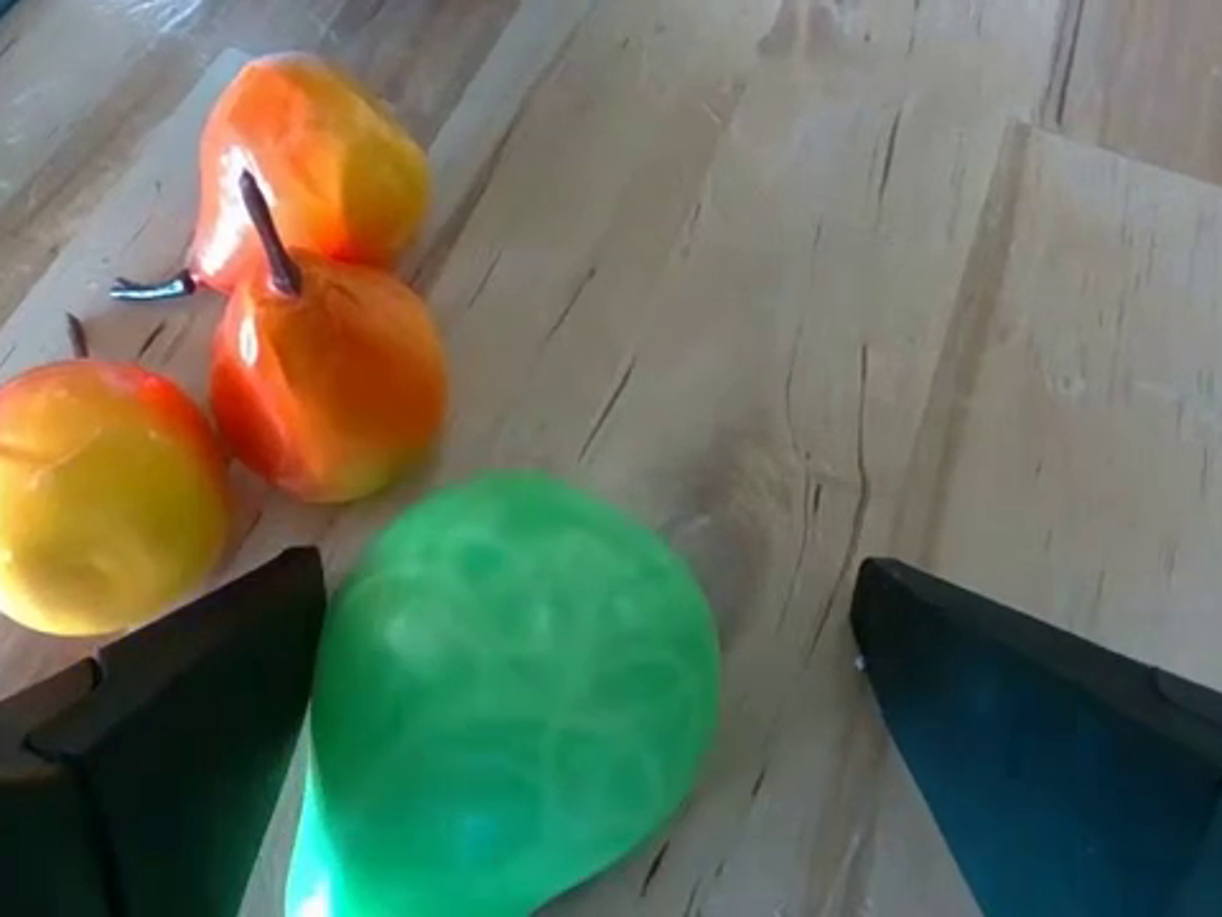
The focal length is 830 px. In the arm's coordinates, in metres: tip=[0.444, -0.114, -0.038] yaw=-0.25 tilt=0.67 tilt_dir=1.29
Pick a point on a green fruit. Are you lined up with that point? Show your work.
Green fruit: pixel (502, 683)
Spot straight below the gripper: (588, 609)
Gap right in the picture ≈ -0.012 m
Gap up in the picture ≈ -0.011 m
Picture right, in the arm's axes = (cos(yaw), sin(yaw)) = (cos(-0.25), sin(-0.25)) = (0.969, -0.247)
Picture up, in the arm's axes = (-sin(yaw), cos(yaw)) = (0.247, 0.969)
Move = gap right × picture right + gap up × picture up = -0.012 × (0.969, -0.247) + (-0.011) × (0.247, 0.969) = (-0.014, -0.008) m
Target = tip + move = (0.444, -0.114) + (-0.014, -0.008) = (0.430, -0.122) m
Length of the move = √((-0.014)² + (-0.008)²) = 0.016 m
Lined up (within 0.02 m)? 0.016 < 0.02, so yes
